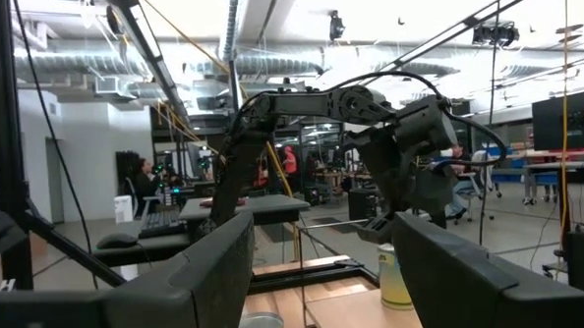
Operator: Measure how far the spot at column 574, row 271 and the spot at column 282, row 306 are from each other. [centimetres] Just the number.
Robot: 218
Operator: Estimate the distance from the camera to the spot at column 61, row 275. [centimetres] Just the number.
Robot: 331
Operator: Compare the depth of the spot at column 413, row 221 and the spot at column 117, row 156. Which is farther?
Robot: spot at column 117, row 156
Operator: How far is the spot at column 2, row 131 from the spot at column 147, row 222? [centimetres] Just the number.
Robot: 71
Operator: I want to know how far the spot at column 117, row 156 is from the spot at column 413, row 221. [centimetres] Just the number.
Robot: 571
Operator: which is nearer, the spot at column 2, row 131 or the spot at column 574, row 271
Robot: spot at column 2, row 131
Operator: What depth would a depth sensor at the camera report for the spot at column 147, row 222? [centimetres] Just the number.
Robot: 125
